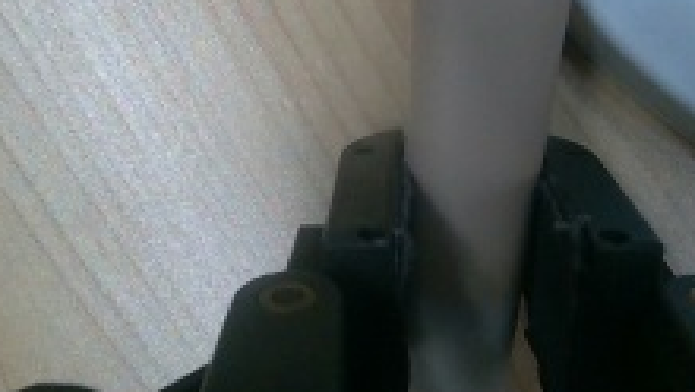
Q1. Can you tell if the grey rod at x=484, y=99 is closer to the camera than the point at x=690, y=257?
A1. Yes

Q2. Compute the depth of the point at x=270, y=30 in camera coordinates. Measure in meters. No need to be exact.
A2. Approximately 0.11m

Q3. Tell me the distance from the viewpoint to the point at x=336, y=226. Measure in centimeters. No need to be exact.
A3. Approximately 8cm

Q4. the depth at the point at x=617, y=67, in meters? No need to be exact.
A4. Approximately 0.10m

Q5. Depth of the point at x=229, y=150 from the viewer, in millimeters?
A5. Approximately 112mm

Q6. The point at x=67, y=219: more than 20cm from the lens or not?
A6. No

